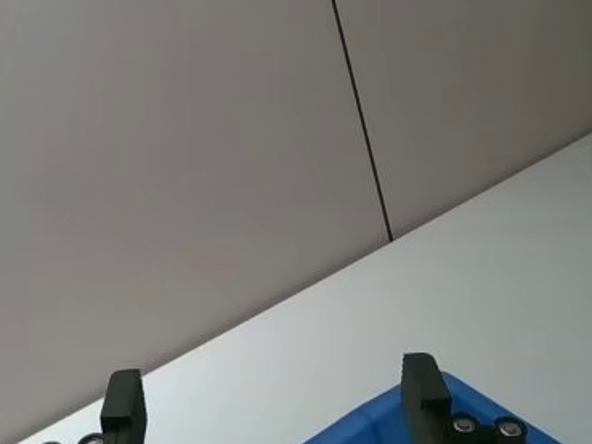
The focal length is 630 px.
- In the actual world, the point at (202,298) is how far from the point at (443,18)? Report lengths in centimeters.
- 37.3 centimeters
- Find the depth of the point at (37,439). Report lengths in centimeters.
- 50.1 centimeters
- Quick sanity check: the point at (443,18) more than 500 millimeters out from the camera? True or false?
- true
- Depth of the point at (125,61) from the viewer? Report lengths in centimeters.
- 49.4 centimeters
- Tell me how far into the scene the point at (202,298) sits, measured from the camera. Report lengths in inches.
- 22.8 inches
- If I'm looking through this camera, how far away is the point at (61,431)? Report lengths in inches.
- 19.9 inches
